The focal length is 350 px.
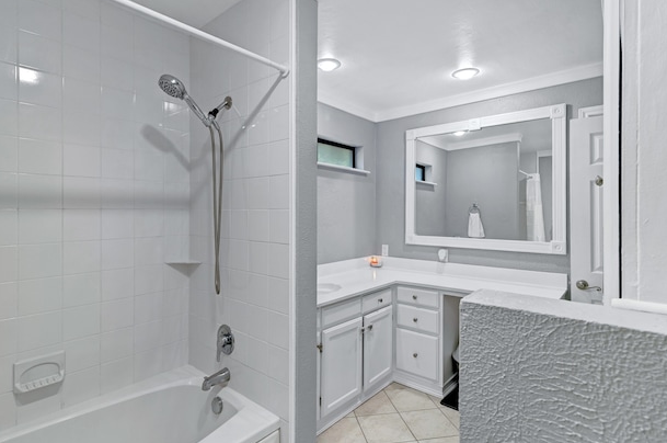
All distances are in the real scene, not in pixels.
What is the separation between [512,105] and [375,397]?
256 centimetres

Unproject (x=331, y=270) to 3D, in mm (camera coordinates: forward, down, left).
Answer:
(3051, 431, 21)

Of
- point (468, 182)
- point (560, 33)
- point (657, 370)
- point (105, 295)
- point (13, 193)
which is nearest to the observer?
point (657, 370)

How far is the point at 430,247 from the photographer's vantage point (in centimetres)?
327

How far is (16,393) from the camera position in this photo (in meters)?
1.47

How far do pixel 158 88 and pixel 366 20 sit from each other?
123 centimetres

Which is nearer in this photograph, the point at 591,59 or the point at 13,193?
the point at 13,193

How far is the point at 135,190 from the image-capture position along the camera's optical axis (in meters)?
1.88

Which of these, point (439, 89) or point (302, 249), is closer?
point (302, 249)

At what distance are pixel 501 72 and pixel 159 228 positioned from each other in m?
2.60

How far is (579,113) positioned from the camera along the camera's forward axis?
99.9 inches

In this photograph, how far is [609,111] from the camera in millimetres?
502

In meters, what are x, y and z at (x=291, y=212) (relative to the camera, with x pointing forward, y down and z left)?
(1.54, -0.04, 0.19)

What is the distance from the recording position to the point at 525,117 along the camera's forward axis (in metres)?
2.76

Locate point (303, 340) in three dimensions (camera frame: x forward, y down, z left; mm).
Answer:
(1579, 544, 136)

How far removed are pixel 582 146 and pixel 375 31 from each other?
164cm

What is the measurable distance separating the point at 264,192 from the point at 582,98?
96.0 inches

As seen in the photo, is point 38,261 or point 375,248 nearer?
point 38,261

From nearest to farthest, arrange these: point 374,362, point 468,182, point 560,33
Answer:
point 560,33 < point 374,362 < point 468,182

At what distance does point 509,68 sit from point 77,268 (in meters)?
2.97

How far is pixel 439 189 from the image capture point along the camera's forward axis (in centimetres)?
326

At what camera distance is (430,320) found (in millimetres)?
2644

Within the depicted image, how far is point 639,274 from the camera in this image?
44 cm
